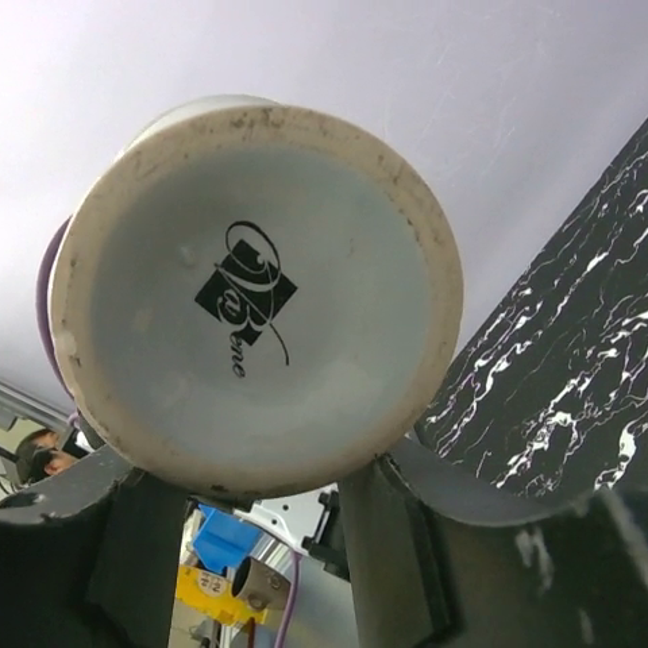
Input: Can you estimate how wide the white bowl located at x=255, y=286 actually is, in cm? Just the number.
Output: 6.6
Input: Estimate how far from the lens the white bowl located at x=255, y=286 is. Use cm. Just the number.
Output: 9.2
